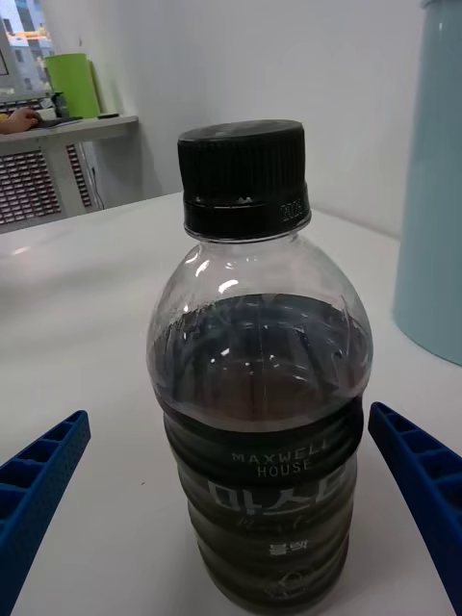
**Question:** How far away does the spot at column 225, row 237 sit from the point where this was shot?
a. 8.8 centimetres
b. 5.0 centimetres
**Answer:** a

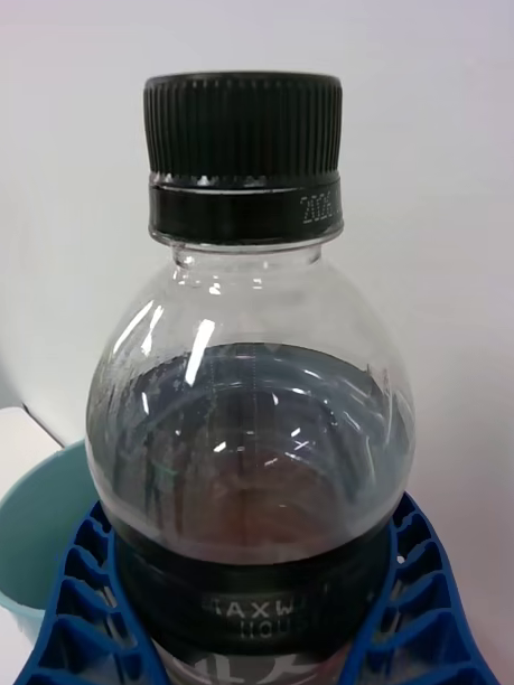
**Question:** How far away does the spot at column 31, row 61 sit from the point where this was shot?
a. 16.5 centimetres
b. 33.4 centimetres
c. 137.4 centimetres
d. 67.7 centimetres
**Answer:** b

